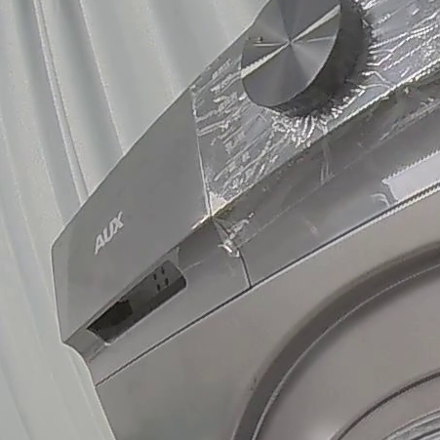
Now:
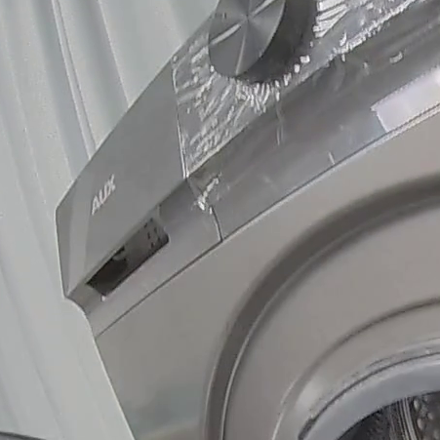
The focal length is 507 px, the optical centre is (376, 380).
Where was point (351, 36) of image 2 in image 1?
[415, 68]
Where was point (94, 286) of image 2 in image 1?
[96, 331]
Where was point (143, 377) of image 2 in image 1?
[152, 430]
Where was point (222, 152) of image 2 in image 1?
[255, 190]
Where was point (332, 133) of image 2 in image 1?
[385, 173]
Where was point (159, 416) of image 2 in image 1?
out of view
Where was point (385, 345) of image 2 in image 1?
[439, 403]
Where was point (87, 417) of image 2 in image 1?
out of view
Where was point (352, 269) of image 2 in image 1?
[403, 321]
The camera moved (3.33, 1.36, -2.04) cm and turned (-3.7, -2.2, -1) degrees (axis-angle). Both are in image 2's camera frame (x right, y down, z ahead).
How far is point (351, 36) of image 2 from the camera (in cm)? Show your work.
Same point in image 1: (415, 68)
Lens distortion: too large to triangulate
Depth ≈ 18.5 cm
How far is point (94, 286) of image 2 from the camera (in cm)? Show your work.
Same point in image 1: (96, 331)
Lens distortion: too large to triangulate
Depth ≈ 37.3 cm
